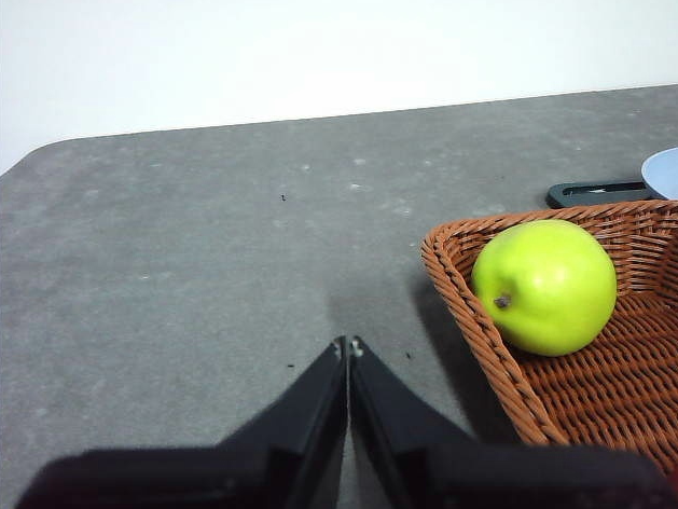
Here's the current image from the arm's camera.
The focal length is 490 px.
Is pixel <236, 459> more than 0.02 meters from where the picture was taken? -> Yep
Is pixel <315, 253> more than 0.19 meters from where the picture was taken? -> Yep
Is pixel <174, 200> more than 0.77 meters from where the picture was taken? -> Nope
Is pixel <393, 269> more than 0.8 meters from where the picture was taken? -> Nope
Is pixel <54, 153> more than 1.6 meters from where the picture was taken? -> Nope
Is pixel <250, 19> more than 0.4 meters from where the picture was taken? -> Yep
